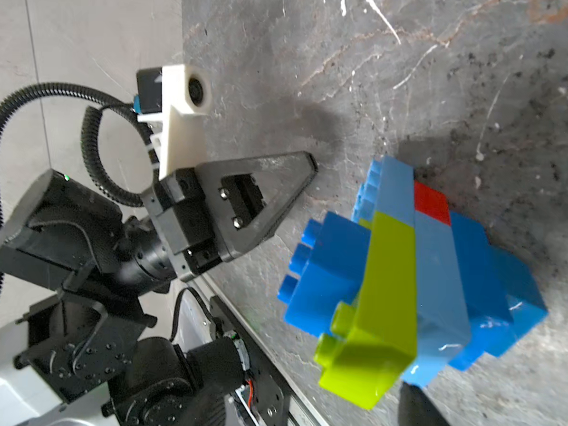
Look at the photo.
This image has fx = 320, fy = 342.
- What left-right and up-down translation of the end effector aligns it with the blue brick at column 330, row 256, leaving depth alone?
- right 0.2 in, then up 1.0 in
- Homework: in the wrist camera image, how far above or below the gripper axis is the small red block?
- up 0.9 in
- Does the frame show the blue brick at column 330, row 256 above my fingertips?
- yes
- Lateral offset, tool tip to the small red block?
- right 2.2 in
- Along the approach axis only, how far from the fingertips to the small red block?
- 3.2 in
